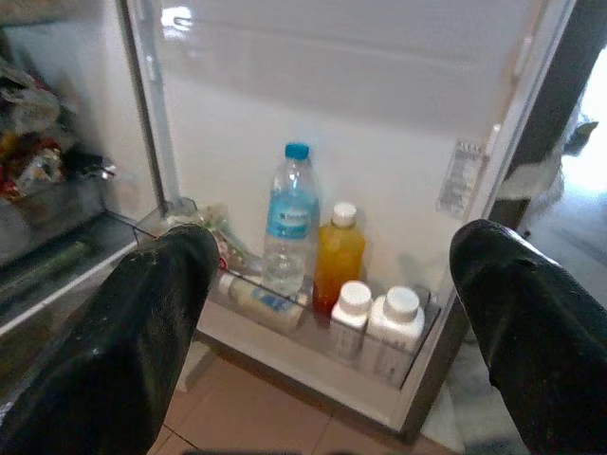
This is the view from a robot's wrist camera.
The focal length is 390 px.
Please compute the straight-line distance between the spot at [228, 26] and the open fridge door at [333, 85].
15.6 cm

Where along the depth axis is the orange juice bottle at [339, 256], counting from the camera?
50.2 cm

Estimate the true distance between the orange juice bottle at [339, 256] and the spot at [206, 389].
60.2 cm

Estimate the depth separation of the open fridge door at [333, 85] relative to the spot at [559, 360].
38.7 cm

I want the one farther from the camera, the spot at [206, 389] or the spot at [178, 355].
the spot at [206, 389]

The spot at [178, 355] to the spot at [559, 360], how far?
6.8 cm

What's farther from the viewpoint: the spot at [53, 298] or the spot at [292, 262]?
the spot at [53, 298]

